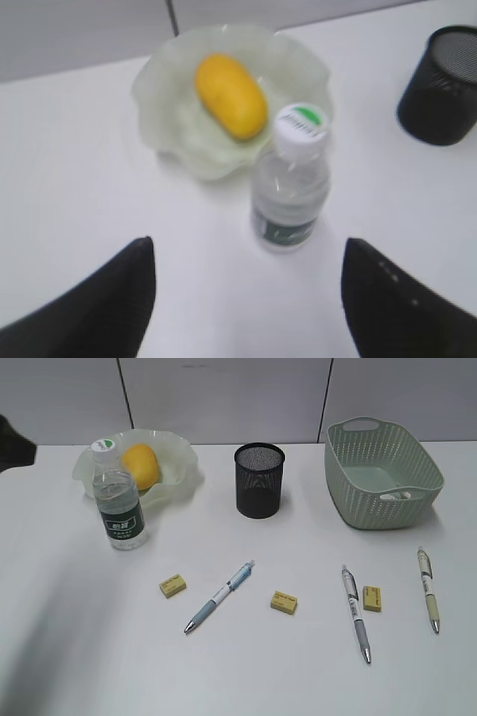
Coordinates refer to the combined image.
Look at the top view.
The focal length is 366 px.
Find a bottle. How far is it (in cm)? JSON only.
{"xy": [291, 187], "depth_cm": 25.0}
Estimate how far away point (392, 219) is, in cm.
36.3
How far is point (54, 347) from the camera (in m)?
0.063
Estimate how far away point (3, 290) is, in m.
0.337
